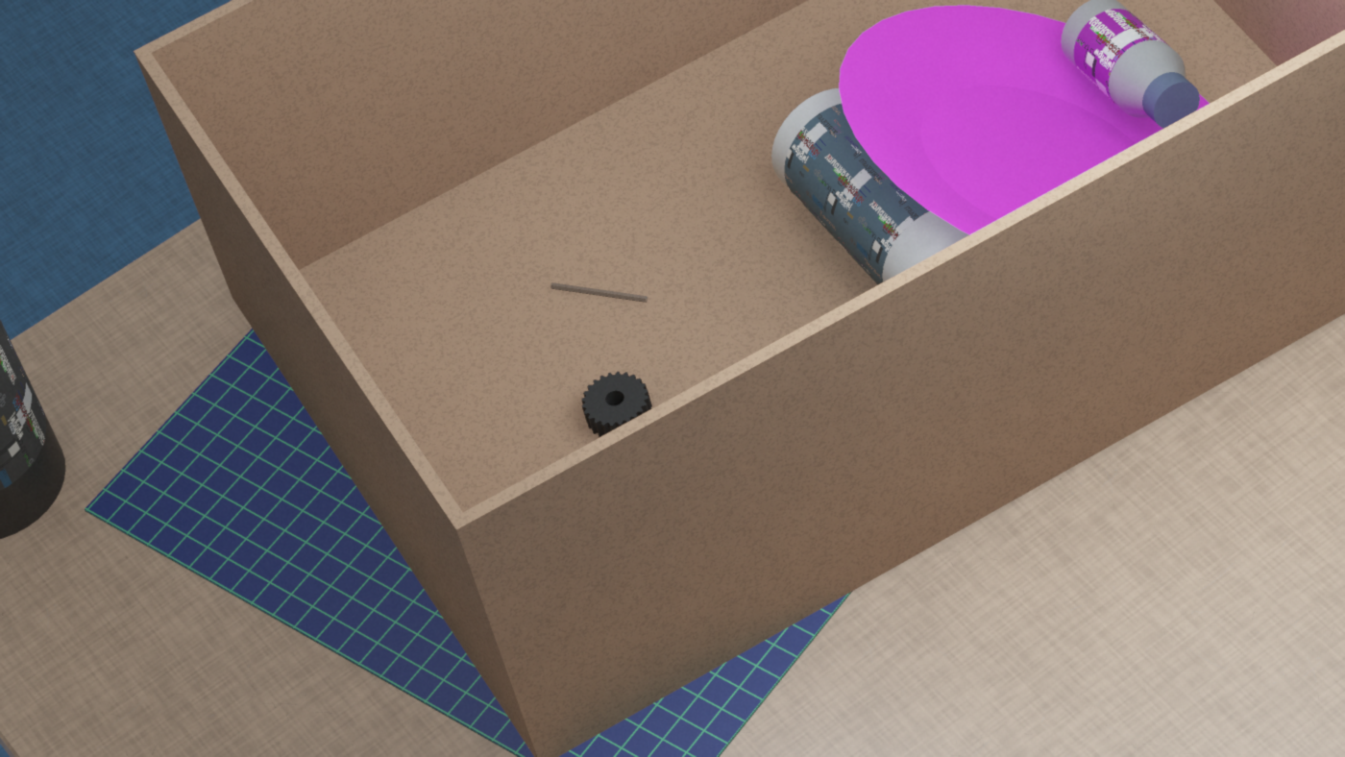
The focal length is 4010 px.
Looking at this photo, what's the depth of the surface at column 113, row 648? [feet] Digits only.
7.4
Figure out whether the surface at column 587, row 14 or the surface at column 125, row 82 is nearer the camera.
surface at column 587, row 14
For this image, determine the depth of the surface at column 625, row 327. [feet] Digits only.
7.6
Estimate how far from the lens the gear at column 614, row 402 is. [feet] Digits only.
7.5
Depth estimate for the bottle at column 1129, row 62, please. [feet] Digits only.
7.5
